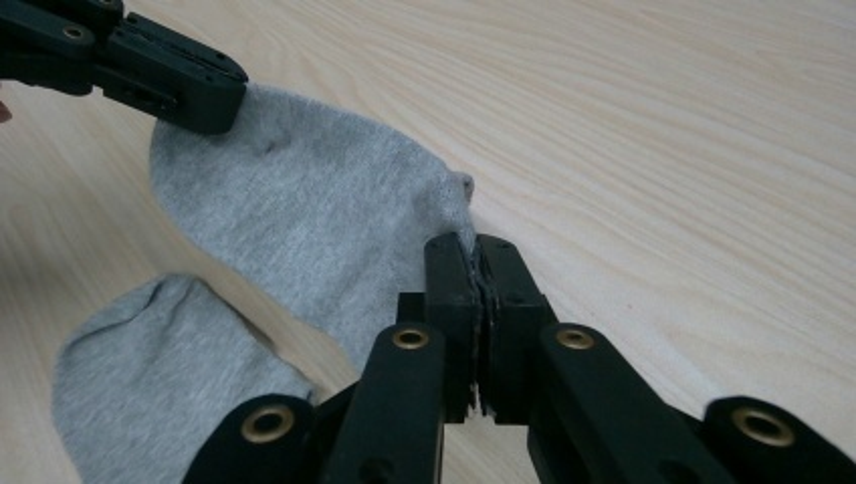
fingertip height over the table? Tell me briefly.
The drop is 7.7 cm.
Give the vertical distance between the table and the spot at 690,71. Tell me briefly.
Its height is 0.0 cm.
